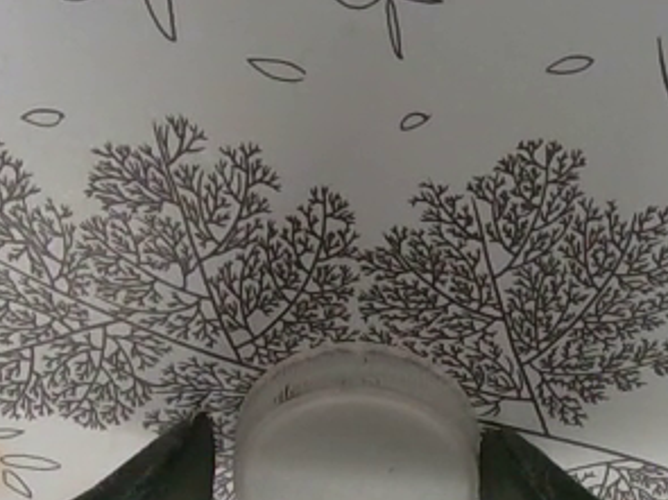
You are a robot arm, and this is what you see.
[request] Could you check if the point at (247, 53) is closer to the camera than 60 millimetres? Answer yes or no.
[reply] no
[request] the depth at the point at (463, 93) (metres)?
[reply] Depth: 0.120 metres.
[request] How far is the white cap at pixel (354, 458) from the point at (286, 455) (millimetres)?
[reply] Roughly 10 millimetres in a straight line.
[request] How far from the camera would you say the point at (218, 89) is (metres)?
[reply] About 0.121 metres from the camera.
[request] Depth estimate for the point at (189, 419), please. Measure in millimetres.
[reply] Estimated at 142 millimetres.
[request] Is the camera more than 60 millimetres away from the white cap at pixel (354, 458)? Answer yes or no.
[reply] yes
